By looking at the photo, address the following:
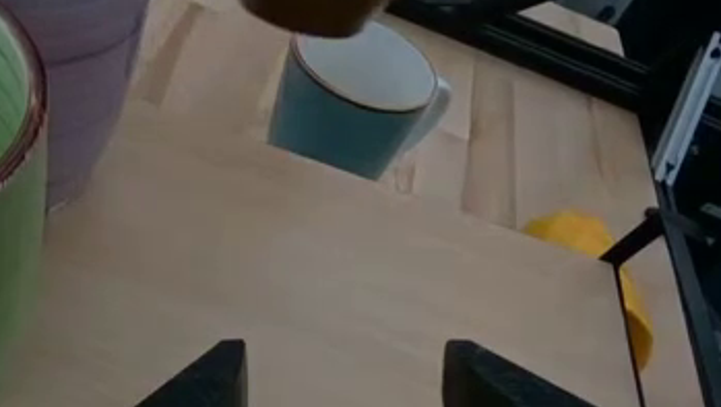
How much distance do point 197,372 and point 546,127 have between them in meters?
0.646

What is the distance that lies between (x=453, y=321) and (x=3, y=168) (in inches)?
7.57

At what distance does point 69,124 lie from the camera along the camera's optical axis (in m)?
0.188

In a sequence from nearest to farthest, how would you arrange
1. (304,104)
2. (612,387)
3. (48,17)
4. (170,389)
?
(170,389), (48,17), (612,387), (304,104)

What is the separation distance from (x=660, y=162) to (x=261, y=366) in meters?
0.593

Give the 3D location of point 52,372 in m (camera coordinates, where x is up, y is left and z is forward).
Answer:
(-0.051, 0.093, 0.191)

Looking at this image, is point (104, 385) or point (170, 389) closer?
point (170, 389)

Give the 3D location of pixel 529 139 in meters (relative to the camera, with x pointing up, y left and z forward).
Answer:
(0.060, -0.160, 0.667)

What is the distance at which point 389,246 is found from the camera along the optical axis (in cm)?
28.1

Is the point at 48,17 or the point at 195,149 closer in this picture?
the point at 48,17

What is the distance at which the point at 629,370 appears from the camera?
283 mm

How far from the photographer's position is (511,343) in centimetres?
26.9

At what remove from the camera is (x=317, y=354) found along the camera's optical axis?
0.232 metres

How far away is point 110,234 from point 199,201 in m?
0.039

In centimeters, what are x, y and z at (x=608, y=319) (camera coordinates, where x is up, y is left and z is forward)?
(-5.1, -10.8, 30.0)

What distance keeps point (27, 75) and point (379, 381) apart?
158 mm

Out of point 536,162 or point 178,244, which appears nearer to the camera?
point 178,244

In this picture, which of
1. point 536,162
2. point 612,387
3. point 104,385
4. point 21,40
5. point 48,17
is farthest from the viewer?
point 536,162

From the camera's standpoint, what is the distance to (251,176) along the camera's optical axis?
278mm

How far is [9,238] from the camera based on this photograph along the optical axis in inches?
4.71

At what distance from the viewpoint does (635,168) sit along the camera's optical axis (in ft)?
2.300

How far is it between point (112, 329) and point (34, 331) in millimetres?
24

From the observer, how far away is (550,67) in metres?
0.770
